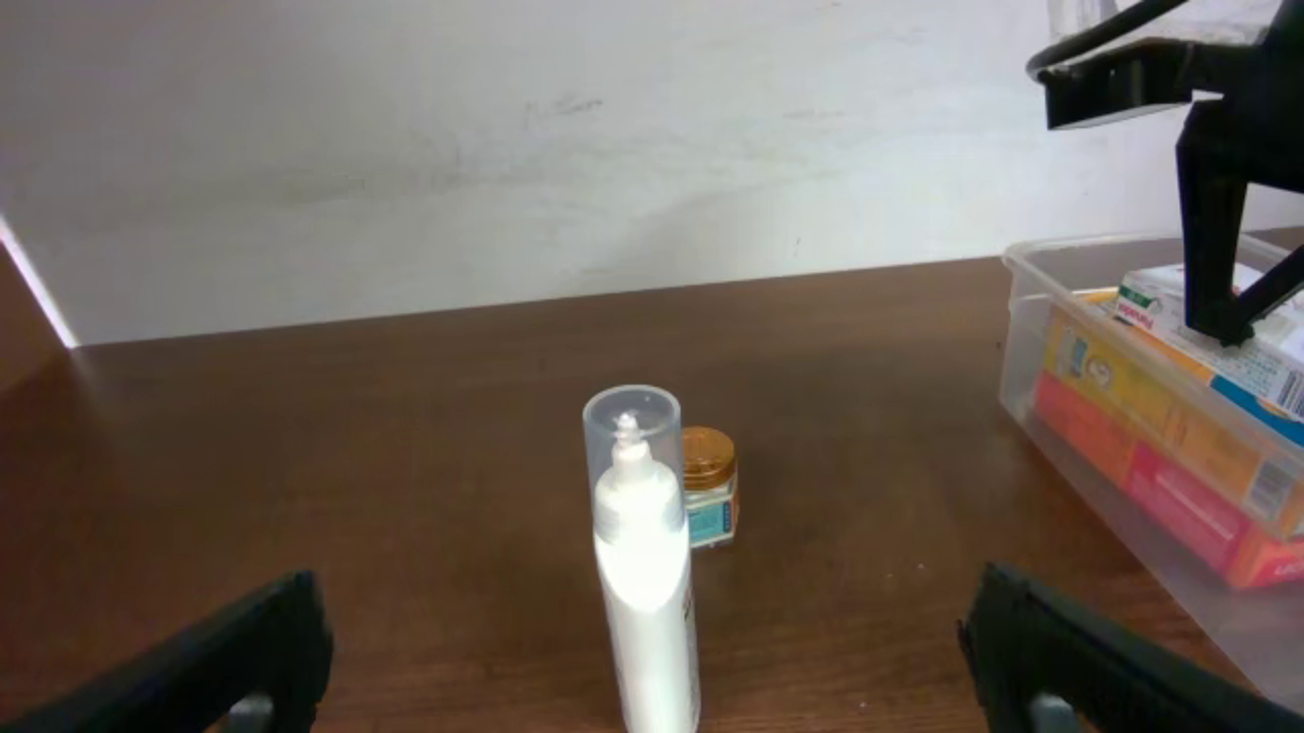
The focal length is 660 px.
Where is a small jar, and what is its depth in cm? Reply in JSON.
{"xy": [708, 446], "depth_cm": 31.8}
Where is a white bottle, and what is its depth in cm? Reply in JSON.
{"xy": [640, 526], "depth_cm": 19.1}
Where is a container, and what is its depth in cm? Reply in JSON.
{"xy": [1111, 450], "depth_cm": 31.9}
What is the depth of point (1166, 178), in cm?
60.2
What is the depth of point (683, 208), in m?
0.60
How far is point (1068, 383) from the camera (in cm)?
34.4
